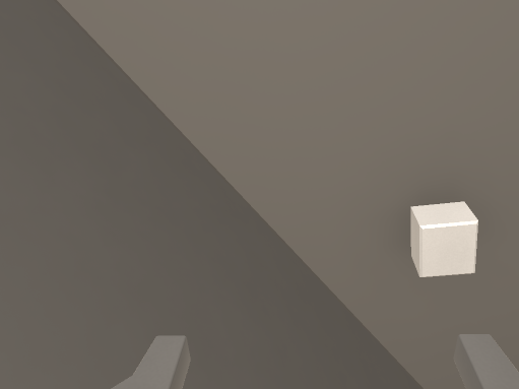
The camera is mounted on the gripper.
**Fingertip proximity: the surface at (516, 122) or the block at (444, 239)? Reply in plain English.**
The block at (444, 239) is the nearer one.

**Which of the surface at (225, 71) and the surface at (111, 33) sits nearer to my fingertips? Reply in plain English.**
My pick is the surface at (225, 71).

